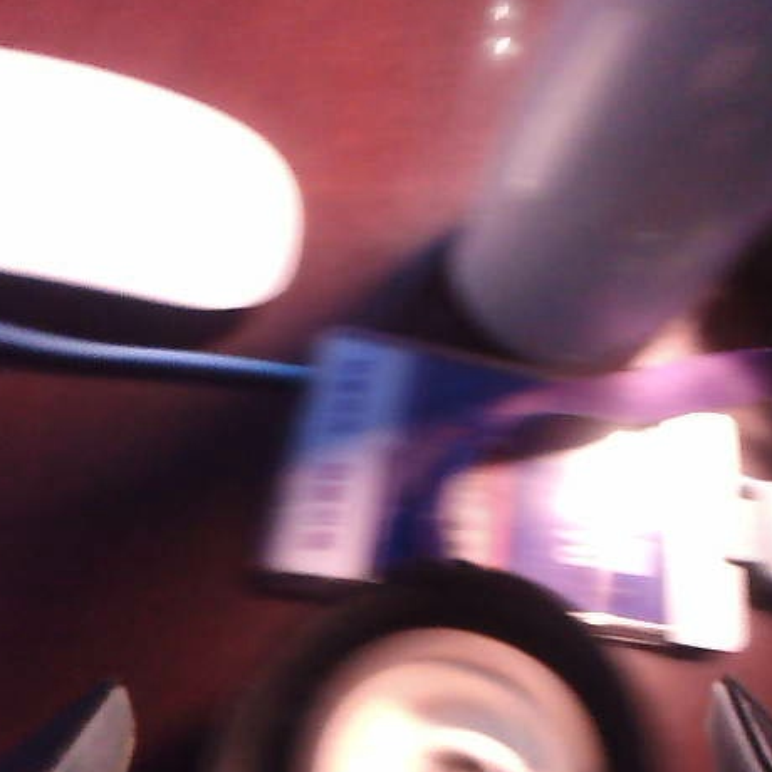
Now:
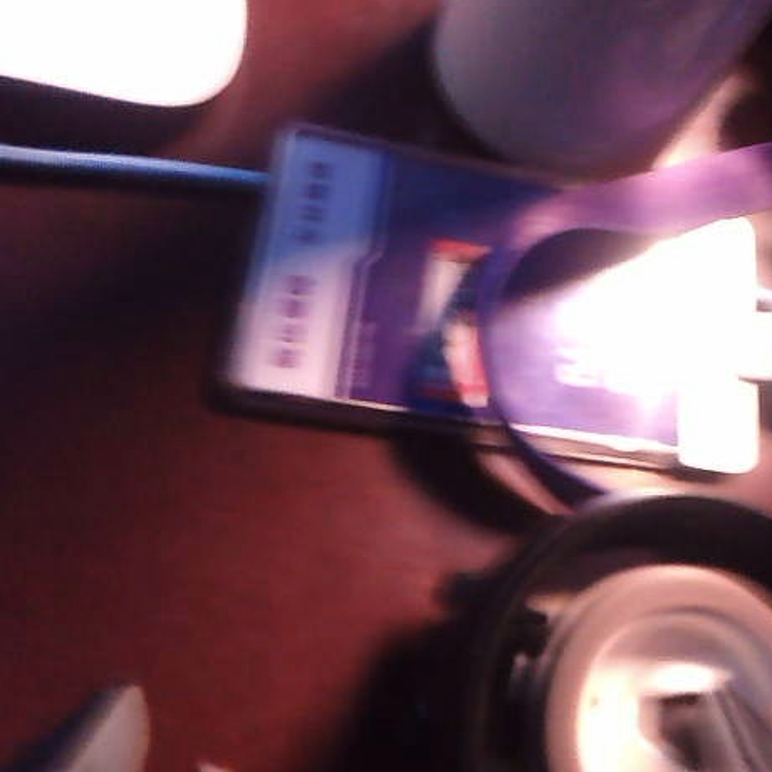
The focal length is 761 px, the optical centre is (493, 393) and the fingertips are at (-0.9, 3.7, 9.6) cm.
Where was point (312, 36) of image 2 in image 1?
[350, 246]
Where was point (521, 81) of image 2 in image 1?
[535, 296]
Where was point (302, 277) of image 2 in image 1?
[339, 464]
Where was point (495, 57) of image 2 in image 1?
[514, 277]
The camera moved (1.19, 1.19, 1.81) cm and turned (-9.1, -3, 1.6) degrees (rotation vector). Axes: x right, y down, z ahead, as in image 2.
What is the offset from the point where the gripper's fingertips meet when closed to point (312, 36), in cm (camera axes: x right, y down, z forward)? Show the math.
Same point in image 1: (350, 246)
Lens distortion: small
With the camera's turn undone = (350, 246) rotated by (9.1, 3, -1.6) degrees = (380, 121)
Disparity in y = 121 - 36 = 85 px
Pixels from centre = 121 - 393 = -272 px
Depth = (focal length * move down - pixels from centre * move ahead) / disparity = (761 * 1.19 - (-272) * 1.81) / 85 = (905.59 - (-492.32)) / 85 = 1397.91 / 85 = 16.4 cm
Right of the camera = (x - centre x) * depth / focal length = (312 - 493) * 16.4 / 761 = -3.9 cm
Down from the camera = (y - centre y) * depth / focal length = (36 - 393) * 16.4 / 761 = -7.7 cm
Offset = (right, down, depth) - fingertips = (-3.9, -7.7, 16.4) - (-0.9, 3.7, 9.6) = (-3.0, -11.4, 6.8) cm
Would the fingertips close on that exact spot? no
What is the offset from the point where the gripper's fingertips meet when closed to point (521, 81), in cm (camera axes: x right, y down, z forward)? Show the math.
Same point in image 1: (535, 296)
Lens distortion: small
With the camera's turn undone = (535, 296) rotated by (9.1, 3, -1.6) degrees = (573, 167)
Disparity in y = 167 - 81 = 86 px
Pixels from centre = 167 - 393 = -226 px
Depth = (focal length * move down - pixels from centre * move ahead) / disparity = (761 * 1.19 - (-226) * 1.81) / 86 = (905.59 - (-409.06)) / 86 = 1314.65 / 86 = 15.3 cm
Right of the camera = (x - centre x) * depth / focal length = (521 - 493) * 15.3 / 761 = 0.6 cm
Down from the camera = (y - centre y) * depth / focal length = (81 - 393) * 15.3 / 761 = -6.3 cm
Offset = (right, down, depth) - fingertips = (0.6, -6.3, 15.3) - (-0.9, 3.7, 9.6) = (1.5, -10.0, 5.7) cm
Would the fingertips close on that exact spot? no
